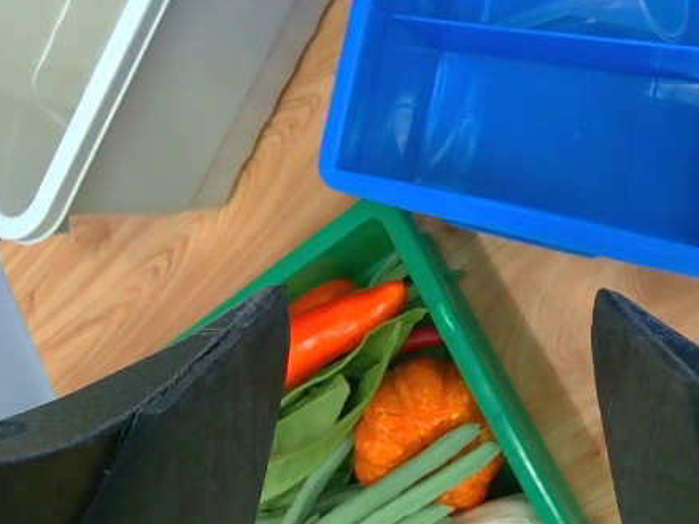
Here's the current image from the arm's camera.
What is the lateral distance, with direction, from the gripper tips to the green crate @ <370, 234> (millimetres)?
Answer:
left by 38 millimetres
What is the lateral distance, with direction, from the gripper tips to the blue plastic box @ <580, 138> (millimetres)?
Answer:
right by 71 millimetres
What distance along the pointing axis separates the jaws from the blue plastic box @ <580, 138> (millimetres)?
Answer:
around 178 millimetres
